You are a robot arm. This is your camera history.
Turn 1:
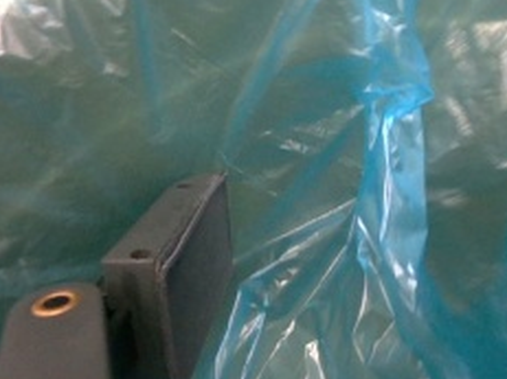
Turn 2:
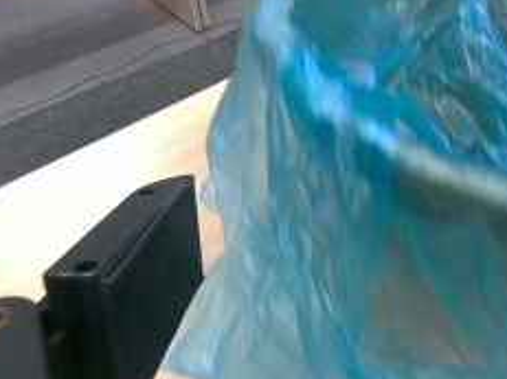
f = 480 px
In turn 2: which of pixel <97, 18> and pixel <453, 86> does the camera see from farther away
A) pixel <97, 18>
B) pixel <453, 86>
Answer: A
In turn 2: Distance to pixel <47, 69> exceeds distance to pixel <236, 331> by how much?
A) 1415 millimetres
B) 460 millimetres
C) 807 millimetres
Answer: A
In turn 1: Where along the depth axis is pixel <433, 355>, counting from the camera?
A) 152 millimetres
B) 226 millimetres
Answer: A
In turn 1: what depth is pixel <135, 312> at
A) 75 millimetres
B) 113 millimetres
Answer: A
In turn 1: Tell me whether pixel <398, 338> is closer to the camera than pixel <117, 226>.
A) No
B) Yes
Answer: B
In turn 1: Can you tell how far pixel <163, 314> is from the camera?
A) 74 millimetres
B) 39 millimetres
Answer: A
